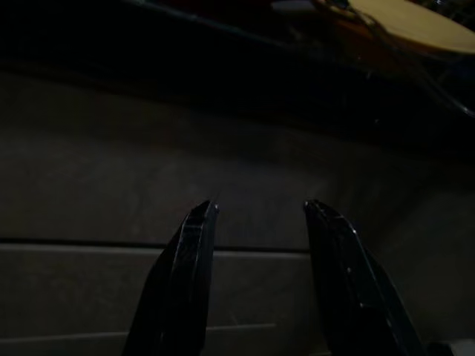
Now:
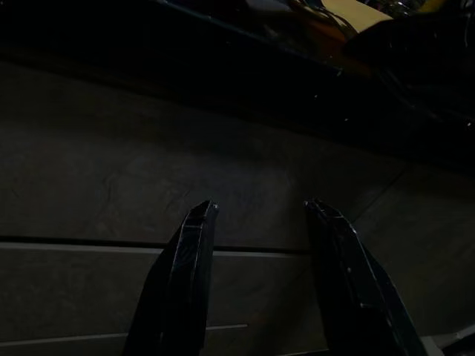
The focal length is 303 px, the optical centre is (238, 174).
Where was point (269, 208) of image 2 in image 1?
[298, 210]
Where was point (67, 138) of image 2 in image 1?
[102, 147]
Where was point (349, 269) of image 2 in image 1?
on the gripper
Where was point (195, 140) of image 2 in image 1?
[223, 145]
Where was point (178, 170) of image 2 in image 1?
[207, 174]
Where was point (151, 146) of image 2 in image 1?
[181, 152]
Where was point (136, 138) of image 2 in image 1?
[167, 145]
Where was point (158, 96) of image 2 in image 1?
[187, 105]
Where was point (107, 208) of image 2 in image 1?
[140, 211]
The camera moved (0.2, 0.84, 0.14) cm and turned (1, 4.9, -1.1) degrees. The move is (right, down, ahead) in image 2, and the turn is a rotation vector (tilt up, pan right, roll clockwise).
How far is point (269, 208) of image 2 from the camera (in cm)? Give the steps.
In image 1: (298, 210)
Lens distortion: small
With the camera's turn undone = (298, 210) rotated by (-1, -4.9, 1.1) degrees = (271, 216)
Parallax in y = 216 − 208 = 8 px, too small to triangulate
Depth ≈ 33.9 cm
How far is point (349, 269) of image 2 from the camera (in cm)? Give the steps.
In image 1: it moves with the camera, so can't triangulate
Depth ≈ 7.3 cm
